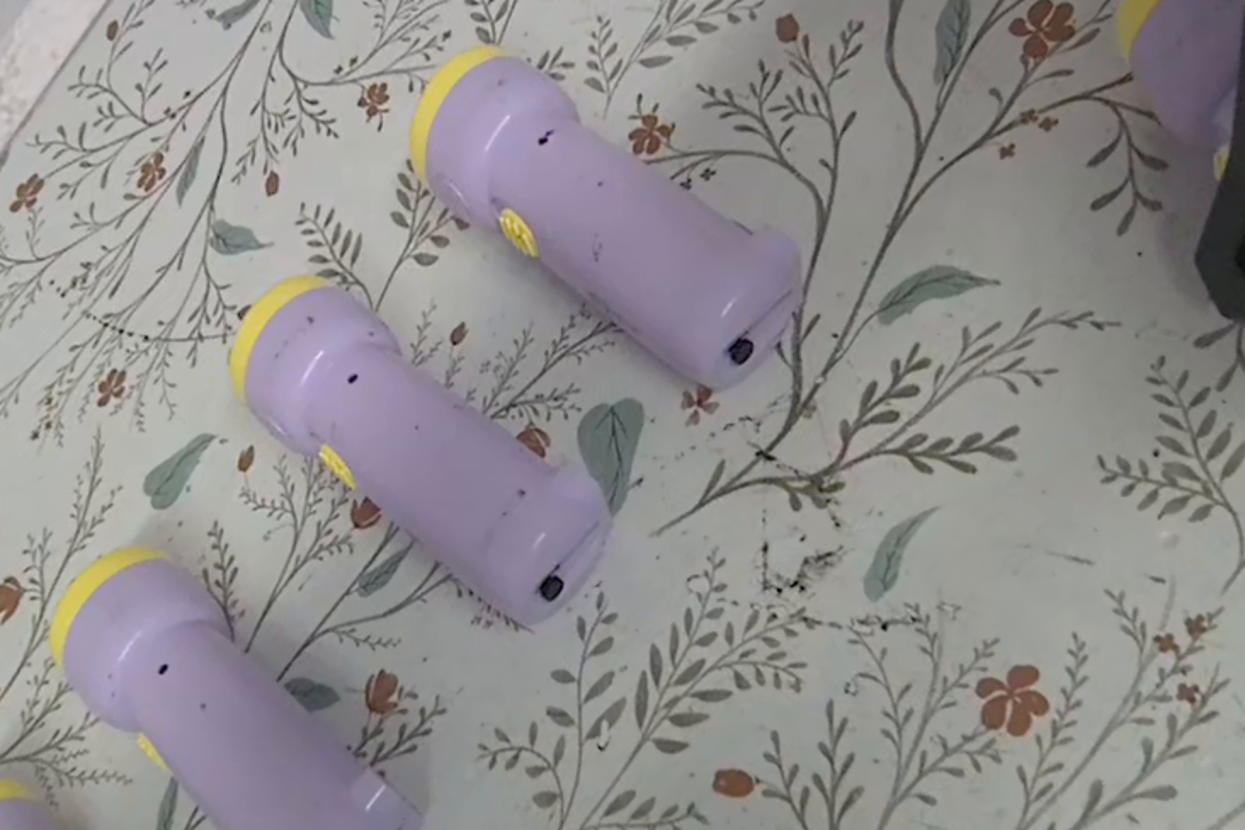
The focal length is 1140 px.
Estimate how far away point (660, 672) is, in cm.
28.4
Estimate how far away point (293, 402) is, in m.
0.328
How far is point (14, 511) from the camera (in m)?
0.432
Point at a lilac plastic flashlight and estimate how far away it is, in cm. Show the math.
Location: (689, 283)
Opposite edges: (560, 280), (638, 161)
Size in pixels = √((638 - 560)² + (280 - 161)²) = 142 px
Physical size ≈ 3.5 cm
Distance from the camera = focal length × physical size / size in pixels = 1140 × 3.5 / 142 = 28.1 cm
